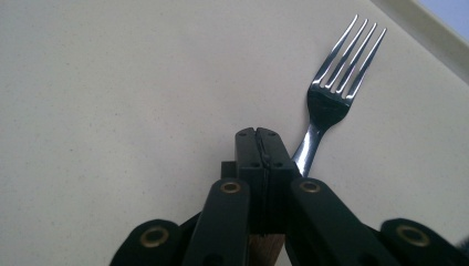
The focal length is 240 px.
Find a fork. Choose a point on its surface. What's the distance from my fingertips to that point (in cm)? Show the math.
Where the fingertips would meet: pixel (253, 147), depth ≈ 11.2 cm
Fork: pixel (330, 99), depth ≈ 13.1 cm
Forward = object depth − fingertip depth = 13.1 − 11.2 = 1.9 cm
Right of the fingertips ≈ 4.4 cm
Down from the fingertips ≈ -2.5 cm
Total distance = √(forward² + right² + down²) = √(1.9² + 4.4² + (-2.5)²) = 5.4 cm
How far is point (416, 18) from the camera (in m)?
0.150
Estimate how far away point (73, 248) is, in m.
0.095
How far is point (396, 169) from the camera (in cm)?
11.9
